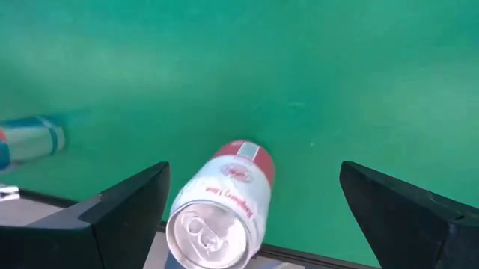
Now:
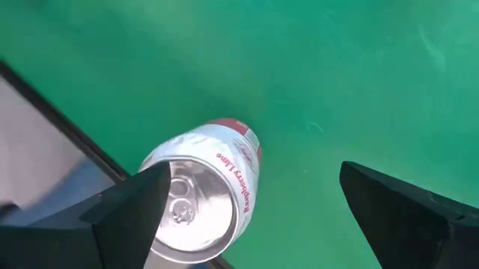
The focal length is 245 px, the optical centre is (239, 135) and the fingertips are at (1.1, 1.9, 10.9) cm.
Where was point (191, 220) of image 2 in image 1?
[216, 245]
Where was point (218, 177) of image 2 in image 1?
[214, 205]
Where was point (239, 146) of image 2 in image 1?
[228, 168]
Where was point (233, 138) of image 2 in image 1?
[222, 165]
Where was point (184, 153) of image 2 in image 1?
[185, 201]
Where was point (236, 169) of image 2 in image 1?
[224, 192]
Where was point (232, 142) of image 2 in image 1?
[219, 170]
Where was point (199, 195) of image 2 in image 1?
[211, 224]
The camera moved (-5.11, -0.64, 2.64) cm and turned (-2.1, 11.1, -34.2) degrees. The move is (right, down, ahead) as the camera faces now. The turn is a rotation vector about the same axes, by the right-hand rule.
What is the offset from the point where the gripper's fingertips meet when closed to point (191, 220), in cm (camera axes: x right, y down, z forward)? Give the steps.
Match in image 1: (216, 245)
Lens distortion: small
Corrected for the turn = (216, 245) rotated by (2.1, -11.1, 34.2) degrees = (111, 194)
Shift in x = 111 - 191 = -80 px
Pixels from centre = 111 - 239 = -128 px
Depth = (focal length * move right - pixels from centre * move ahead) / shift = (245 * (-5.11) - (-128) * 2.64) / (-80) = (-1251.95 - (-337.92)) / (-80) = -914.03 / (-80) = 11.4 cm
Right of the camera = (x - centre x) * depth / focal length = (191 - 239) * 11.4 / 245 = -2.2 cm
Down from the camera = (y - centre y) * depth / focal length = (220 - 135) * 11.4 / 245 = 4.0 cm
Offset = (right, down, depth) - fingertips = (-2.2, 4.0, 11.4) - (1.1, 1.9, 10.9) = (-3.3, 2.1, 0.5) cm
Would the fingertips close on that exact spot? no
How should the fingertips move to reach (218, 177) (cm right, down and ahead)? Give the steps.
Match in image 1: (214, 205)
Lens distortion: small
Corrected for the turn = (214, 205) rotated by (2.1, -11.1, 34.2) degrees = (133, 158)
Shift in x = 133 - 218 = -85 px
Pixels from centre = 133 - 239 = -106 px
Depth = (focal length * move right - pixels from centre * move ahead) / shift = (245 * (-5.11) - (-106) * 2.64) / (-85) = (-1251.95 - (-279.84)) / (-85) = -972.11 / (-85) = 11.4 cm
Right of the camera = (x - centre x) * depth / focal length = (218 - 239) * 11.4 / 245 = -1.0 cm
Down from the camera = (y - centre y) * depth / focal length = (177 - 135) * 11.4 / 245 = 2.0 cm
Offset = (right, down, depth) - fingertips = (-1.0, 2.0, 11.4) - (1.1, 1.9, 10.9) = (-2.1, 0.1, 0.5) cm
Would the fingertips close on that exact spot? maybe
